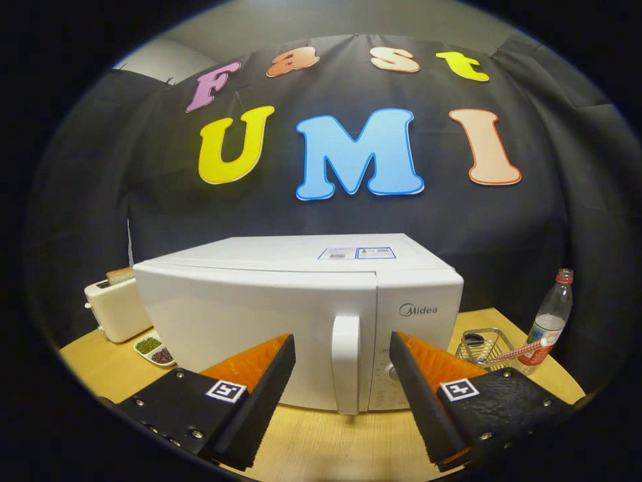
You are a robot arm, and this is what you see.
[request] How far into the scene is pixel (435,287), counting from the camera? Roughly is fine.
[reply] 14 centimetres
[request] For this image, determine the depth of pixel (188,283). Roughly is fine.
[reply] 18 centimetres
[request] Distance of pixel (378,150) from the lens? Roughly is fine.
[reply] 51 centimetres
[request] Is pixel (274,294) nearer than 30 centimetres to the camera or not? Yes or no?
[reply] yes
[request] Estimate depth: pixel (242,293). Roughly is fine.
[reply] 17 centimetres
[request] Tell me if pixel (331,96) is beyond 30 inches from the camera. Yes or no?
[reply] no
